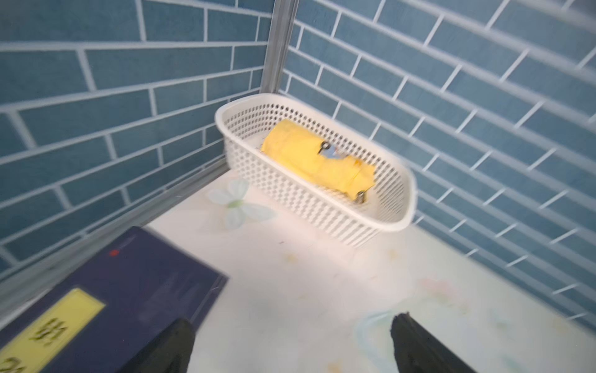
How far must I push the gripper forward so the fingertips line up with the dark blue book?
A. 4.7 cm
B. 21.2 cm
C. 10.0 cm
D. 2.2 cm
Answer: C
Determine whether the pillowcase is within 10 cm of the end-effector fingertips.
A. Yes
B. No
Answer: B
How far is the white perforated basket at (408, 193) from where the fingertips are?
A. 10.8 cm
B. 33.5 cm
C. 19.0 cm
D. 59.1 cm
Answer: B
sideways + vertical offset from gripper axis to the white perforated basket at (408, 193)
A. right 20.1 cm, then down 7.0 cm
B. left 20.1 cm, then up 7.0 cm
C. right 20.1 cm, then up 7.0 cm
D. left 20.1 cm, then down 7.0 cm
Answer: A
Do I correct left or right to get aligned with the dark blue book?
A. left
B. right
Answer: A
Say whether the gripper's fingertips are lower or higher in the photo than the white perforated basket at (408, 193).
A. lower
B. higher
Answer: A
